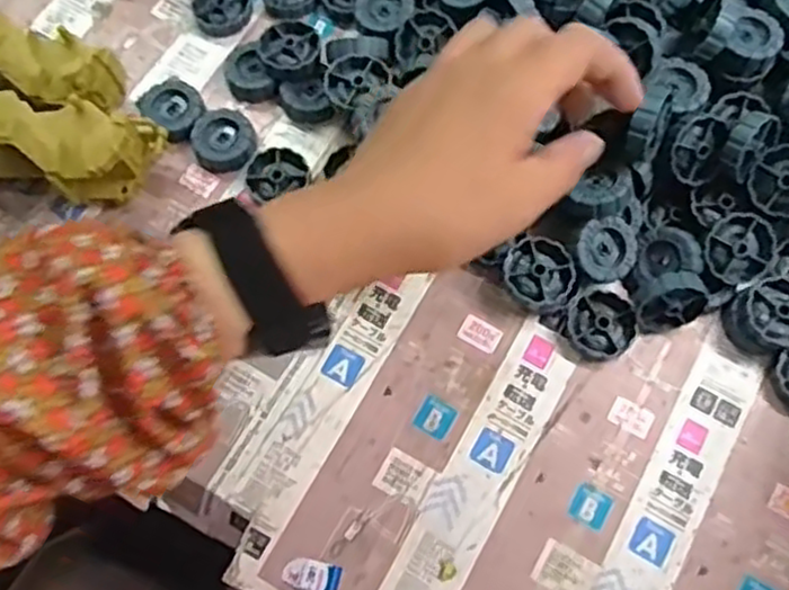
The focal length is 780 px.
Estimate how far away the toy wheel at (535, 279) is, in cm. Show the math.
Edges: (540, 236), (540, 314)
Physical size ≈ 4.5 cm
Size in pixels = 314 − 236 = 78 px
Distance = focal length × physical size / size in pixels = 780 × 4.5 / 78 = 45.0 cm
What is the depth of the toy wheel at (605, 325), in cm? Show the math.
Edges: (599, 289), (599, 361)
Physical size ≈ 4.0 cm
Size in pixels = 361 − 289 = 72 px
Distance = focal length × physical size / size in pixels = 780 × 4.0 / 72 = 43.3 cm
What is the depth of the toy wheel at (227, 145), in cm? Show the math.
Edges: (189, 140), (258, 140)
Physical size ≈ 4.2 cm
Size in pixels = 258 − 189 = 69 px
Distance = focal length × physical size / size in pixels = 780 × 4.2 / 69 = 47.5 cm
